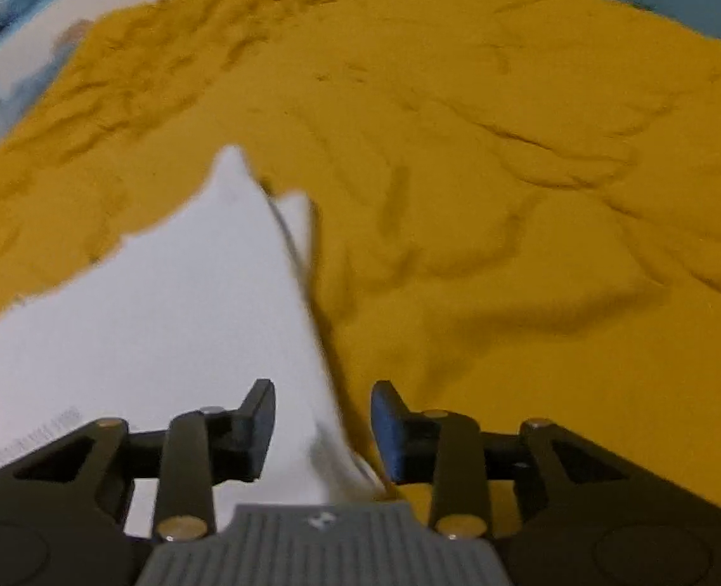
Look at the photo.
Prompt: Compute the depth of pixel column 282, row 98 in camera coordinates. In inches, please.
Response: approximately 20.7 in

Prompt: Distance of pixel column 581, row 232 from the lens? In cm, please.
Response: approximately 23.2 cm

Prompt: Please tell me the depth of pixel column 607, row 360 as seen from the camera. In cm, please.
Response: approximately 18.1 cm

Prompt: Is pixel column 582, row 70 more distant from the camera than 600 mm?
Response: no

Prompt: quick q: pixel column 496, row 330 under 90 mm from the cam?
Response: no

